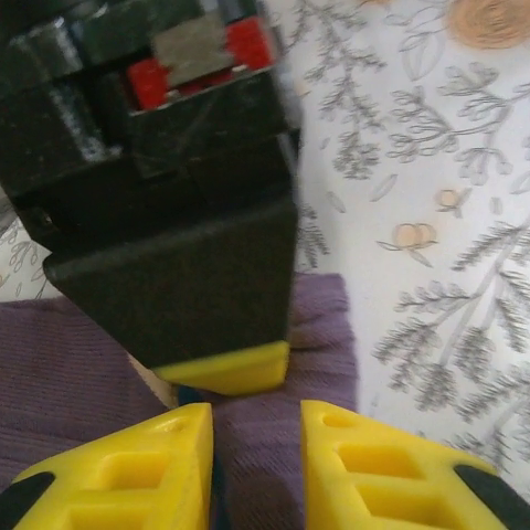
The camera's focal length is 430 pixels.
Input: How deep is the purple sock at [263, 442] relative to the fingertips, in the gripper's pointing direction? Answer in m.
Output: 0.018m.
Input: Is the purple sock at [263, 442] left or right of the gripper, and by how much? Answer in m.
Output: 0.003m right.
